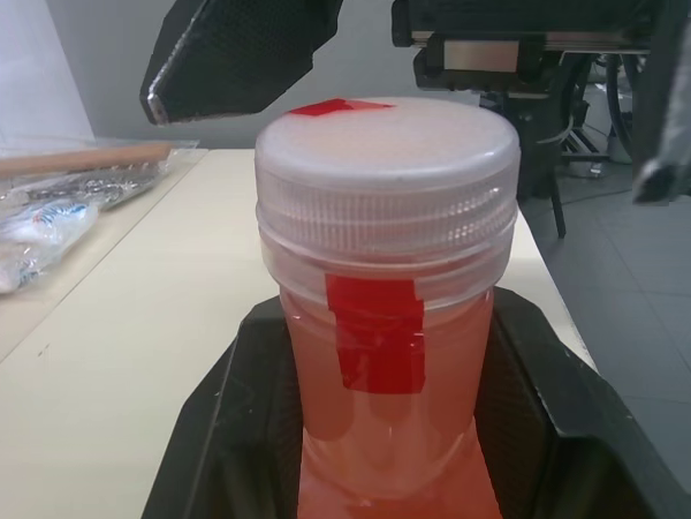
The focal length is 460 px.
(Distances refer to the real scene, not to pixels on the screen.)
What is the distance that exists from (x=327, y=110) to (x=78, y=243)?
1.440ft

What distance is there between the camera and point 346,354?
6.1 cm

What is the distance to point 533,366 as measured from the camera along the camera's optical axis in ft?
0.199

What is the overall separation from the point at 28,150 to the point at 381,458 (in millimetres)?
666

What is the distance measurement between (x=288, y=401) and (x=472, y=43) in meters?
0.087

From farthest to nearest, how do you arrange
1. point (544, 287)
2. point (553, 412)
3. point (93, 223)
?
1. point (93, 223)
2. point (544, 287)
3. point (553, 412)

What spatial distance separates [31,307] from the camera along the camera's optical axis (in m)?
0.351

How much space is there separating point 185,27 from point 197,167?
542mm

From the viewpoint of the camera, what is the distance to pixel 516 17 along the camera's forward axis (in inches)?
3.64

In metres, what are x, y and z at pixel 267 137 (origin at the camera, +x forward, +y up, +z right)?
(0.062, 0.016, -0.011)

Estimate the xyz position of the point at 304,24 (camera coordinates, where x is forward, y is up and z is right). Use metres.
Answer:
(0.093, 0.048, -0.008)

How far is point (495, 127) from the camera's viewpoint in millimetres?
63

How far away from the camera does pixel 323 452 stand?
7.6 cm

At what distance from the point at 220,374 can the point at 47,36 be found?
0.919m

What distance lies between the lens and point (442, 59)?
0.111 meters

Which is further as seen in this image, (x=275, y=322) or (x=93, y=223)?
(x=93, y=223)

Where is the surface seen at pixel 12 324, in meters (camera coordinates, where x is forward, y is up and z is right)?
(0.334, -0.049, -0.251)

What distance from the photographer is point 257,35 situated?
0.079m

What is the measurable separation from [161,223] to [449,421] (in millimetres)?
441

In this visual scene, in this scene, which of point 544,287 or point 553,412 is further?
point 544,287

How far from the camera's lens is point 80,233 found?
40.8 cm

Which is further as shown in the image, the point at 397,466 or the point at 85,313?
the point at 85,313

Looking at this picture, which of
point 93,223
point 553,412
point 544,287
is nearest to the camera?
point 553,412
